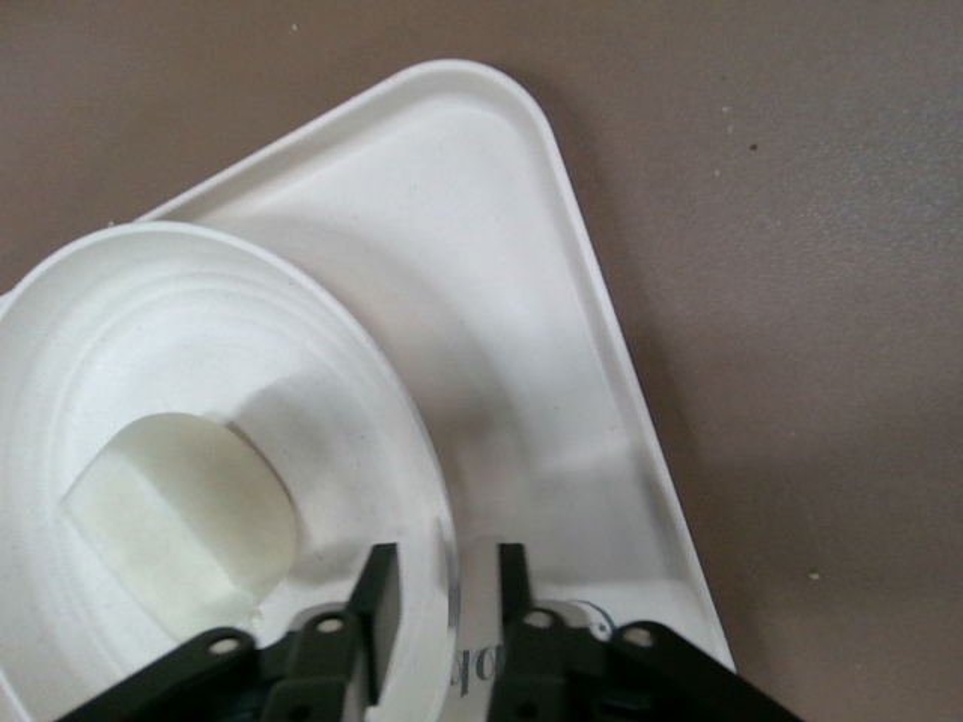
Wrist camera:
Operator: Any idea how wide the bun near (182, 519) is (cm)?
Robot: 6
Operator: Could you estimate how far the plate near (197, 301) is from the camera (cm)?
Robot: 18
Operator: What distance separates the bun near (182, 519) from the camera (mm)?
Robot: 152
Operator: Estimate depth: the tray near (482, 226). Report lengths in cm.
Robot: 17
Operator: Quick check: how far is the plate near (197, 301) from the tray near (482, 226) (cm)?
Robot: 9
